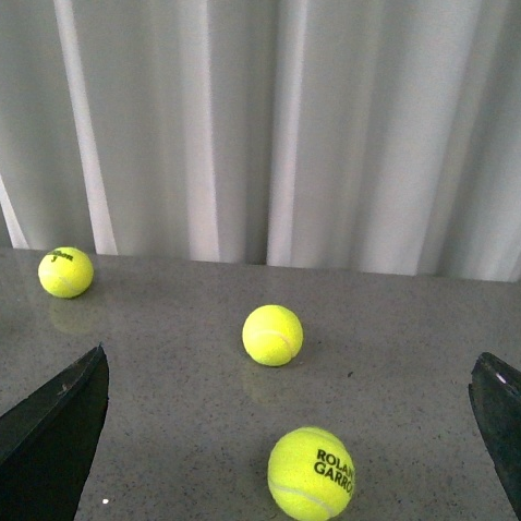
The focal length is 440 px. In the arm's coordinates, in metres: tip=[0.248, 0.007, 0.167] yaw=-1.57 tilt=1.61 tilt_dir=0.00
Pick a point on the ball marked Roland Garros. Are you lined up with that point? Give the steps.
Ball marked Roland Garros: at (312, 474)
Spot straight below the gripper: below the picture
Offset right in the picture ≈ 0.036 m
Offset up in the picture ≈ 0.129 m
Picture right, in the arm's axes = (cos(yaw), sin(yaw)) = (cos(-1.57), sin(-1.57)) = (0.001, -1.000)
Picture up, in the arm's axes = (-sin(yaw), cos(yaw)) = (1.000, 0.001)
Move = offset right × picture right + offset up × picture up = 0.036 × (0.001, -1.000) + 0.129 × (1.000, 0.001) = (0.129, -0.036) m
Goal = tip + move = (0.248, 0.007) + (0.129, -0.036) = (0.377, -0.029) m
Distance to move = √(0.129² + (-0.036)²) = 0.134 m
Lined up (within 0.02 m)? 0.134 ≥ 0.02, so no
